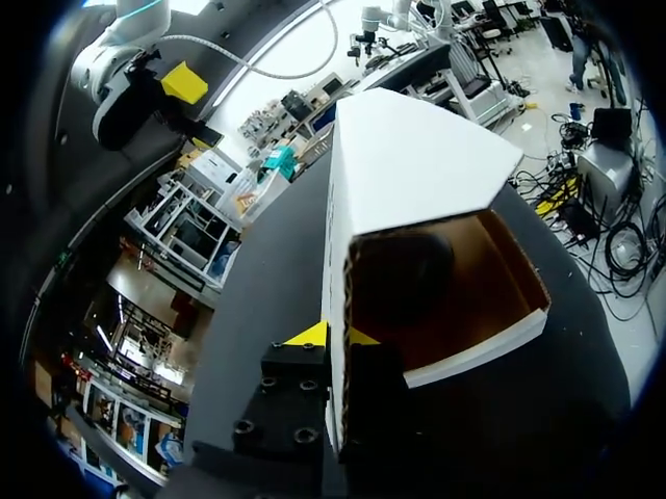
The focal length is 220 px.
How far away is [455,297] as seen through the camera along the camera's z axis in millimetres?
129

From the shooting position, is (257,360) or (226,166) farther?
(226,166)

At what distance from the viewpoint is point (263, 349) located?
25.7 centimetres

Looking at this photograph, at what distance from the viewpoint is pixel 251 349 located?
0.278 meters

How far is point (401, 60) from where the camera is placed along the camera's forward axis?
3.489ft

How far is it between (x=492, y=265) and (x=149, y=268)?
3.708 metres

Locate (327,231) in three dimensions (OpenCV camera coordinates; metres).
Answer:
(-0.011, -0.019, 0.319)

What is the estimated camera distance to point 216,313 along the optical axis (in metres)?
0.506

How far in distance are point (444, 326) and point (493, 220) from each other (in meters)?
0.091

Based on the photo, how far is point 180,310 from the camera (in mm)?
3962

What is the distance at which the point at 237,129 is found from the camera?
433.8cm

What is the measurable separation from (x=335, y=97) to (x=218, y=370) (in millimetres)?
4486

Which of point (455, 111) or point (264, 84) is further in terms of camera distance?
point (264, 84)

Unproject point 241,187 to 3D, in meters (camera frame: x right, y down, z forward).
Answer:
(-0.827, -0.507, 1.790)

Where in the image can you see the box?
(416, 177)

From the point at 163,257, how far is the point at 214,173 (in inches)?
86.92

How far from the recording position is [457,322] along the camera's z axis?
0.119 metres

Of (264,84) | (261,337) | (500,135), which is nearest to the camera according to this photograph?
(261,337)
